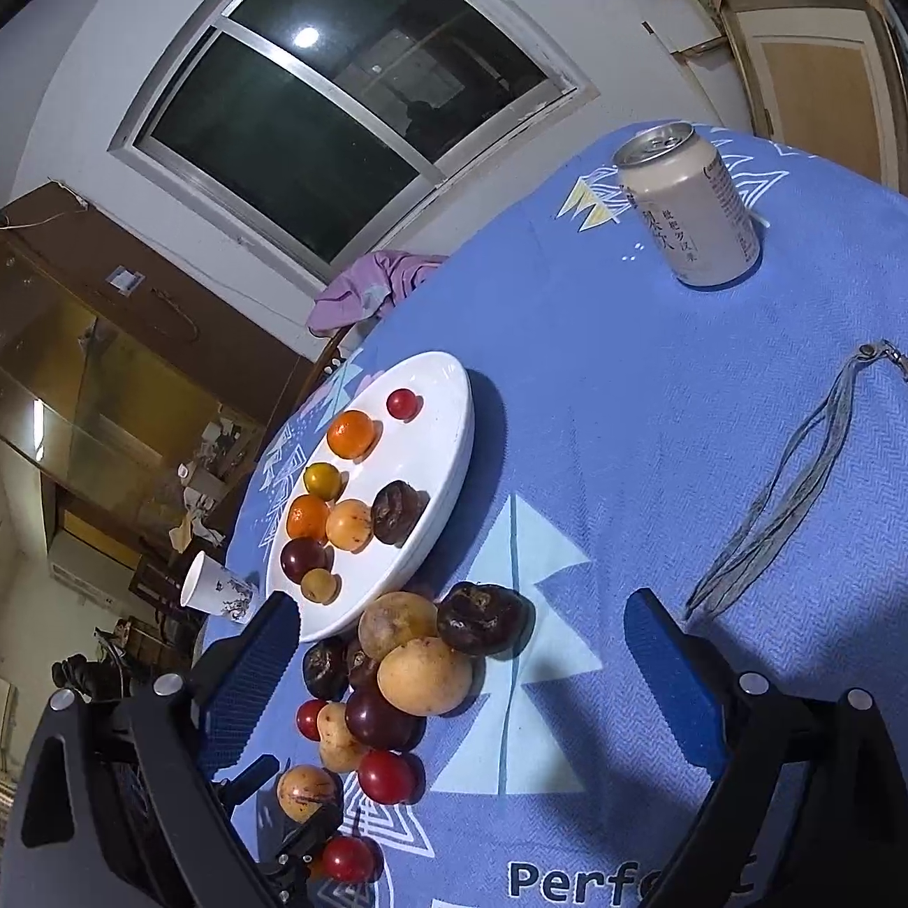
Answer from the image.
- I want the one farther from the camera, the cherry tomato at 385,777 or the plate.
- the plate
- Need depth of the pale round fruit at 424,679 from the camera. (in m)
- 0.178 metres
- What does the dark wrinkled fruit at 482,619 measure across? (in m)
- 0.040 metres
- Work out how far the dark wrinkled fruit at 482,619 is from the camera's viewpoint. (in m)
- 0.185 metres
